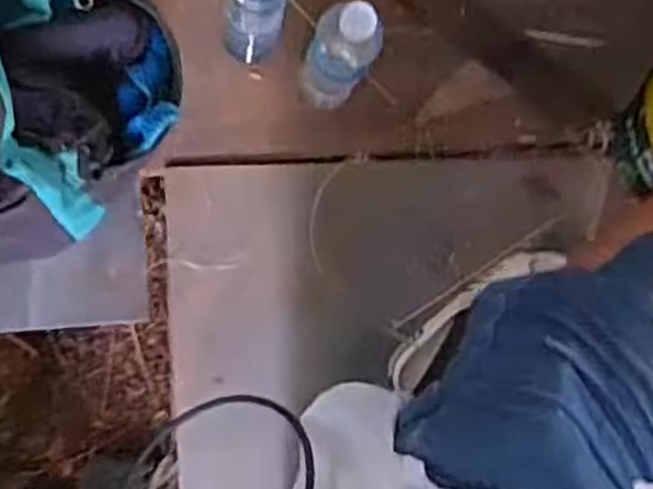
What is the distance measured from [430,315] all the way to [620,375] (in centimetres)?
43.4

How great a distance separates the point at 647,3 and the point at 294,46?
370 millimetres

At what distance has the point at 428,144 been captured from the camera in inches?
38.64

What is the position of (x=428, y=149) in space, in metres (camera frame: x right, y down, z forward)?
(0.118, -0.109, 0.979)

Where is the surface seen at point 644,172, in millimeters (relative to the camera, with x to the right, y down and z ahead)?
(356, -79, 951)

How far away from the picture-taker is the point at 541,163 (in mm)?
990

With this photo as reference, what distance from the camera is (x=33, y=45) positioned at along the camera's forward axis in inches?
23.41

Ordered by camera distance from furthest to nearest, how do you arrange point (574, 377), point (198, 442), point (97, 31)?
point (198, 442), point (97, 31), point (574, 377)

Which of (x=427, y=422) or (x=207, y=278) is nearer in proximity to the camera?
(x=427, y=422)

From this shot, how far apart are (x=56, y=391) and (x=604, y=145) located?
78.9 cm

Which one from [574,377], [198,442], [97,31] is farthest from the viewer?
[198,442]

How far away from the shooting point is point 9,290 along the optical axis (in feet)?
2.29

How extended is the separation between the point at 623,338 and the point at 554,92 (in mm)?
520

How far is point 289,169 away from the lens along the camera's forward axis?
2.992 ft

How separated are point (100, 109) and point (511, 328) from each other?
33.3 cm

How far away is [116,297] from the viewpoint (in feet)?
2.38

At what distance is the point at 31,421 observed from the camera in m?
1.14

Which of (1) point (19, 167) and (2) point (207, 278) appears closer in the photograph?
(1) point (19, 167)

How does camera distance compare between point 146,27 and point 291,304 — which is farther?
point 291,304

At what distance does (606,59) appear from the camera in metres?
0.94

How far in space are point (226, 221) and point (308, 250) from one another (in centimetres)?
9.6

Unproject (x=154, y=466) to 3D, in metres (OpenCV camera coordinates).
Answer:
(-0.239, 0.309, 1.119)

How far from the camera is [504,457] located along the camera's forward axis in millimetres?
502
